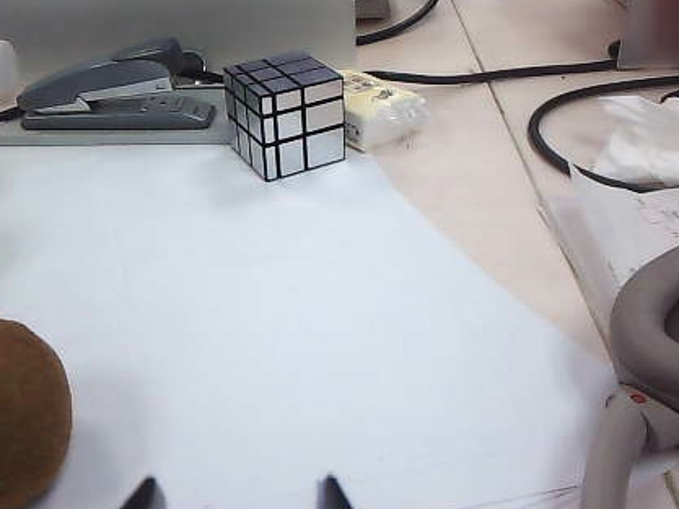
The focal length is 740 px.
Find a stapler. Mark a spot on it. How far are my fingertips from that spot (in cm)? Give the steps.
Where the fingertips would meet: at (239, 487), depth ~ 9.6 cm
Stapler: at (121, 88), depth ~ 51.8 cm
Forward = object depth - fingertip depth = 51.8 - 9.6 = 42.2 cm
Right of the fingertips ~ -12.2 cm
Down from the fingertips ~ -11.5 cm
Total distance = sqrt(forward**2 + right**2 + down**2) = sqrt(42.2**2 + (-12.2)**2 + (-11.5)**2) = 45.4 cm
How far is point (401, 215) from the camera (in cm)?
42.1
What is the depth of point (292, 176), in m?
0.466
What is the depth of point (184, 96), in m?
0.528
